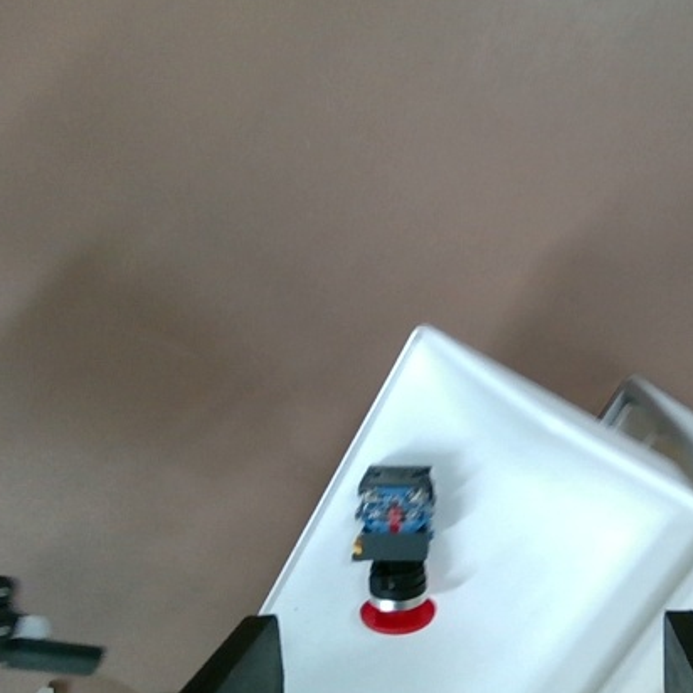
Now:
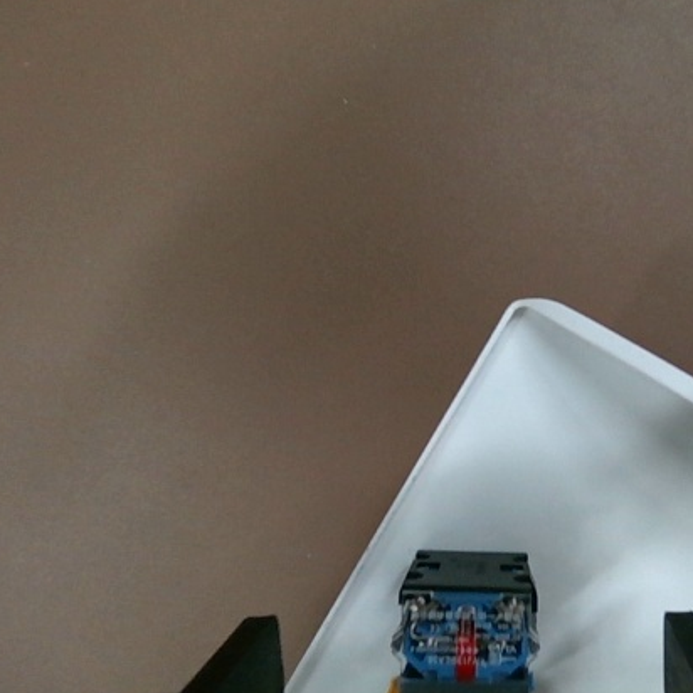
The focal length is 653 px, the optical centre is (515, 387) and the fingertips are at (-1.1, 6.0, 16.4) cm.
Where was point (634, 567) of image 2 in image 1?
[494, 471]
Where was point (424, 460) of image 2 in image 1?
[366, 423]
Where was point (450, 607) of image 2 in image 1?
[385, 495]
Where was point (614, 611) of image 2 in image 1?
[483, 496]
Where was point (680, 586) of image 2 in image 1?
[520, 482]
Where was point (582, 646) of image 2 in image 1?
[463, 515]
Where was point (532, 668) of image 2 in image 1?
[432, 527]
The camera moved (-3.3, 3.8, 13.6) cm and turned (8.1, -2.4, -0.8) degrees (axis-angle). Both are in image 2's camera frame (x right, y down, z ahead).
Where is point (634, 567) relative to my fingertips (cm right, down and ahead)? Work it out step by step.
Same point in image 1: (494, 471)
Lens distortion: small
With the camera's turn undone = (494, 471) rotated by (-8.1, 2.4, 0.8) degrees = (519, 567)
Disparity in x = 519 - 634 = -115 px
Pixels from centre = 519 - 515 = 4 px
Depth = (focal length × move right - pixels from centre × move ahead) / disparity = (653 × (-3.3) - 4 × 13.6) / (-115) = (-2154.9 - 54.4) / (-115) = -2209.3 / (-115) = 19.2 cm
Right of the camera = (x - centre x) × depth / focal length = (634 - 515) × 19.2 / 653 = 3.5 cm
Down from the camera = (y - centre y) × depth / focal length = (567 - 387) × 19.2 / 653 = 5.3 cm
From the fingertips = (right, down, depth) - fingertips = (3.5, 5.3, 19.2) - (-1.1, 6.0, 16.4) = (4.6, -0.7, 2.8) cm
Between the fingers? no
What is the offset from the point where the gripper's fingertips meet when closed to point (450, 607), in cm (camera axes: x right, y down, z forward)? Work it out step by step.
Same point in image 1: (385, 495)
Lens distortion: small
With the camera's turn undone = (385, 495) rotated by (-8.1, 2.4, 0.8) degrees = (407, 590)
Disparity in x = 407 - 450 = -43 px
Pixels from centre = 407 - 515 = -108 px
Depth = (focal length × move right - pixels from centre × move ahead) / disparity = (653 × (-3.3) - (-108) × 13.6) / (-43) = (-2154.9 - (-1468.8)) / (-43) = -686.1 / (-43) = 16.0 cm
Right of the camera = (x - centre x) × depth / focal length = (450 - 515) × 16.0 / 653 = -1.6 cm
Down from the camera = (y - centre y) × depth / focal length = (607 - 387) × 16.0 / 653 = 5.4 cm
From the fingertips = (right, down, depth) - fingertips = (-1.6, 5.4, 16.0) - (-1.1, 6.0, 16.4) = (-0.5, -0.6, -0.4) cm
Between the fingers? yes
